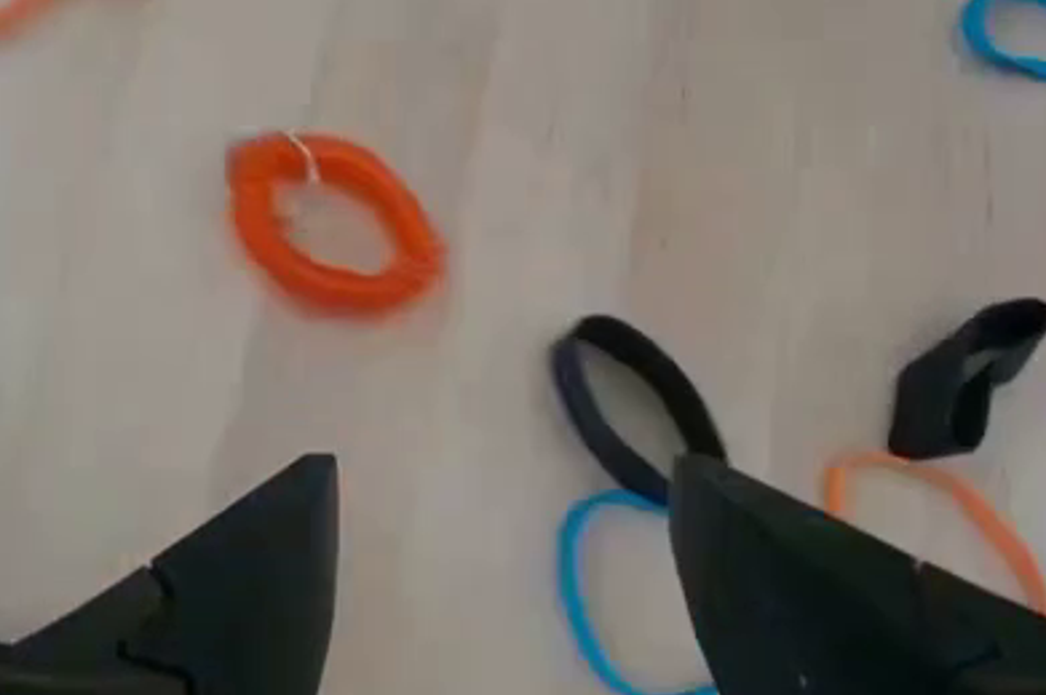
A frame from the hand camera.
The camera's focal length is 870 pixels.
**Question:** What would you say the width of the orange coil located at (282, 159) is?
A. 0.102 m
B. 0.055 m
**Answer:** B

